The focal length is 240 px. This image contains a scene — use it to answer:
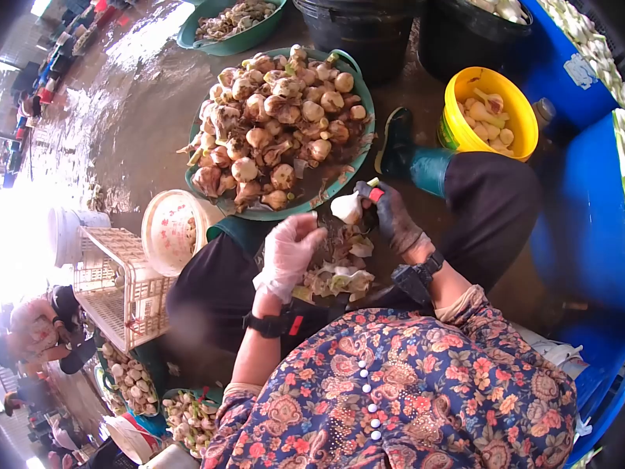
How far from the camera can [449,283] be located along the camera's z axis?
1.067 feet

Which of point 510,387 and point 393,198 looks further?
point 393,198

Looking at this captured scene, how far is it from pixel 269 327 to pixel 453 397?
0.271 m

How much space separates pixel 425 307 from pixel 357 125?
1.491 feet

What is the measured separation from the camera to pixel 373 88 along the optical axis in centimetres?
84.5

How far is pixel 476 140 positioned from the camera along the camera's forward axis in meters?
0.406

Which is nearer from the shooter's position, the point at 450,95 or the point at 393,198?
the point at 393,198

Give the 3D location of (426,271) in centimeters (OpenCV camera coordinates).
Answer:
(17.0, 5.4, 32.8)

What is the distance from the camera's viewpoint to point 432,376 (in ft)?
0.529

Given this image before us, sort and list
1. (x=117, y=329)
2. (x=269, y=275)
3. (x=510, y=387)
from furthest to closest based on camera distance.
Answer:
(x=117, y=329), (x=269, y=275), (x=510, y=387)

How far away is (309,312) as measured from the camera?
38.8 cm

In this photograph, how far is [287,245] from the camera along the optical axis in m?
0.352

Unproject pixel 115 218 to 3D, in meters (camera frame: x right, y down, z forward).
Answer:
(-1.039, -0.096, 0.960)

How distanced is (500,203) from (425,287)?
198mm

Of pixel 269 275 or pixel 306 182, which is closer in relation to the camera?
pixel 269 275

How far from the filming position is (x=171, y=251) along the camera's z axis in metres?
0.715

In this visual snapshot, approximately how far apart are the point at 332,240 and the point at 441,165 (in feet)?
1.243

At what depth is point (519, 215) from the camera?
0.296 metres

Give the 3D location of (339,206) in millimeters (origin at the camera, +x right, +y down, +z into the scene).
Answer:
(44, -46, 391)

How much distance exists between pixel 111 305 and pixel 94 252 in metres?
0.273

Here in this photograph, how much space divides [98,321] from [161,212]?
0.593 m

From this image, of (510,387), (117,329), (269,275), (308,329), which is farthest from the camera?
(117,329)

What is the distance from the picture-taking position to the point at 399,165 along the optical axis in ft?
1.967
